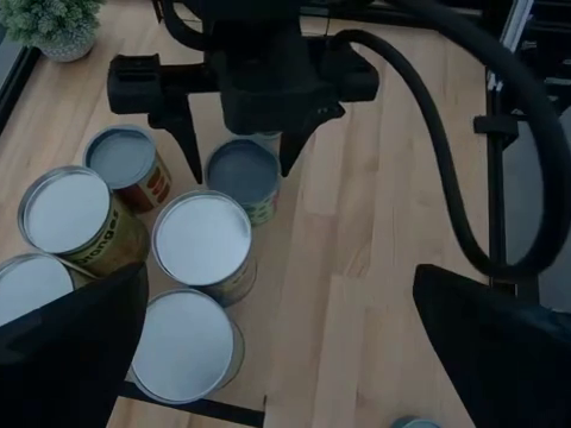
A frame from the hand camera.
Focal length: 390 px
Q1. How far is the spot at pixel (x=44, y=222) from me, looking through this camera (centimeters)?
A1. 26.2

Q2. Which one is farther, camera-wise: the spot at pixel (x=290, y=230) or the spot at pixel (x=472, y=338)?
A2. spot at pixel (x=290, y=230)

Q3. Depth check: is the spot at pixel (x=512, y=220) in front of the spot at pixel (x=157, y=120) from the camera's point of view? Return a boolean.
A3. False

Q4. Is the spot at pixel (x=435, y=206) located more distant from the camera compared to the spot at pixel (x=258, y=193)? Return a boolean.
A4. True

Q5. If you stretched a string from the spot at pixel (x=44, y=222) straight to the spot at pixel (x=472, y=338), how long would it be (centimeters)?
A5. 27.7

